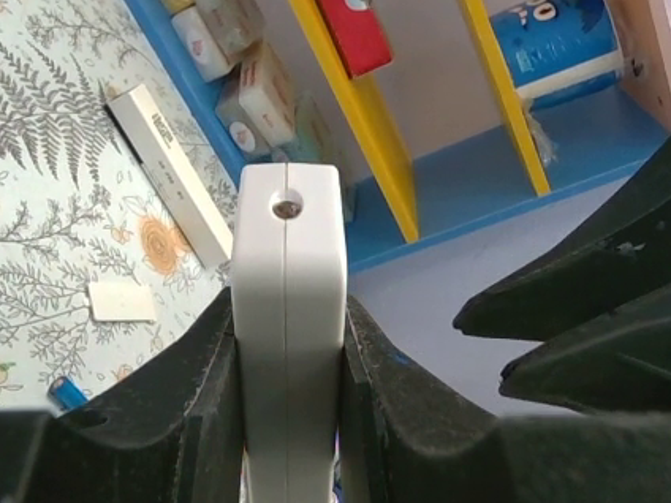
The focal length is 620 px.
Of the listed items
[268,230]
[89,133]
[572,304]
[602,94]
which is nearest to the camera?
[268,230]

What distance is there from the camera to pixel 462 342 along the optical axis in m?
0.819

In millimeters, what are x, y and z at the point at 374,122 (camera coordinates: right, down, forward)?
(39, -132, 635)

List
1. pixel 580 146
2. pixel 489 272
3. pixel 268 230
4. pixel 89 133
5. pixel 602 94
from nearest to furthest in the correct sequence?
pixel 268 230, pixel 89 133, pixel 580 146, pixel 602 94, pixel 489 272

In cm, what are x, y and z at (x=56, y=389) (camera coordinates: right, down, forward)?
(-14.2, 7.1, 30.9)

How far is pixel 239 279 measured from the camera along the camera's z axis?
3.95 inches

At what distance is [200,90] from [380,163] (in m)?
0.187

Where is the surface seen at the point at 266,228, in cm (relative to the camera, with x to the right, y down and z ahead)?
(-1.2, -0.4, 10.5)

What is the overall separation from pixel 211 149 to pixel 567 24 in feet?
1.149

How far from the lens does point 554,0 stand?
0.584 metres

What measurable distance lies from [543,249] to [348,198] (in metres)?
0.248

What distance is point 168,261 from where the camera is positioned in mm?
455

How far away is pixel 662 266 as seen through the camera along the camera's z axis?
0.235m

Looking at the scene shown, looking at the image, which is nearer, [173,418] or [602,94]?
[173,418]

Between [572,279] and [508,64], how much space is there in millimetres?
419

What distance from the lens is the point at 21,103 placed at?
357 mm

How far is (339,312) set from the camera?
4.14 inches

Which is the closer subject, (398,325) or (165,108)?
(165,108)

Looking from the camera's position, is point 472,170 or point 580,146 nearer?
point 580,146

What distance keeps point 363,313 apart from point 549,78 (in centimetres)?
53.2

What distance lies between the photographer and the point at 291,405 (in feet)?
0.384

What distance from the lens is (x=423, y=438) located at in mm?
66

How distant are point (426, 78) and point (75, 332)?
0.585 m
